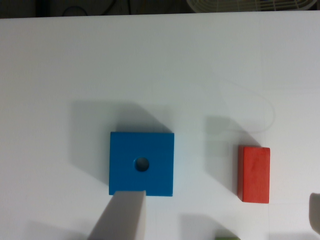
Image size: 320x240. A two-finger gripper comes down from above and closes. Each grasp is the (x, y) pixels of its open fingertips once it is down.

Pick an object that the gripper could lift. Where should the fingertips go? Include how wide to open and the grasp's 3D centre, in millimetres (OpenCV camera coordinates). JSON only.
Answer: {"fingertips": [[228, 171], [274, 173]], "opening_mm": 52, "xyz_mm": [103, 60, 350]}

